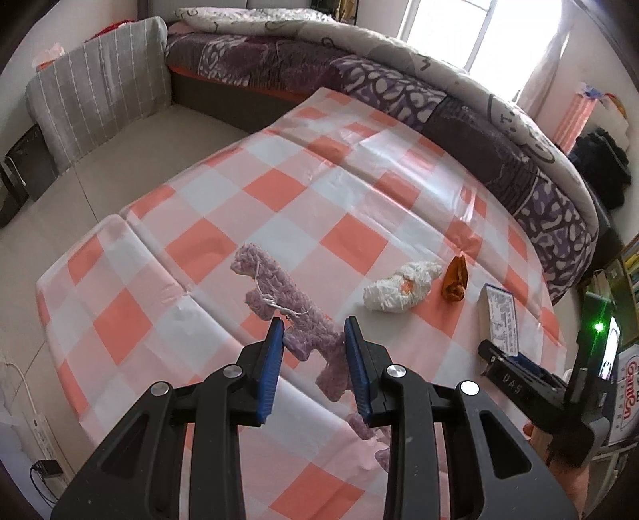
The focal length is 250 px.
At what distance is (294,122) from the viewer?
37.8 centimetres

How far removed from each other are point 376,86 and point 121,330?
0.60m

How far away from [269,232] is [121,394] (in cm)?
21.4

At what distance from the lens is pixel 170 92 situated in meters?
0.81

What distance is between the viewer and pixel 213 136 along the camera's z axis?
767mm

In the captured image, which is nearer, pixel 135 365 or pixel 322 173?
pixel 135 365

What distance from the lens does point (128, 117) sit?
730mm

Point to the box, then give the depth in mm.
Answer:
(501, 320), 215 mm

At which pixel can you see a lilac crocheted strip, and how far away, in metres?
(288,303), 0.122 metres

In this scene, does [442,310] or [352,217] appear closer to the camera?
[442,310]

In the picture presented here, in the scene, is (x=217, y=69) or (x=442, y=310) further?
(x=217, y=69)

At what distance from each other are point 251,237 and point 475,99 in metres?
0.57

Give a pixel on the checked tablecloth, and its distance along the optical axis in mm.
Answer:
(279, 199), 268 mm

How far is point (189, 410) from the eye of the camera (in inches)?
2.42

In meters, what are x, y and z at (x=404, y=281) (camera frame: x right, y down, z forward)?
(0.081, 0.015, 0.211)

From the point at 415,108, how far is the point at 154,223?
0.51m

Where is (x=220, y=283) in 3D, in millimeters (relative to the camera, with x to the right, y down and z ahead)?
(-84, 17, 208)

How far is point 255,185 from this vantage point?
0.896 ft

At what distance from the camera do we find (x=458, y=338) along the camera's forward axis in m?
0.22

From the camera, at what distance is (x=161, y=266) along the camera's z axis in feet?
0.67
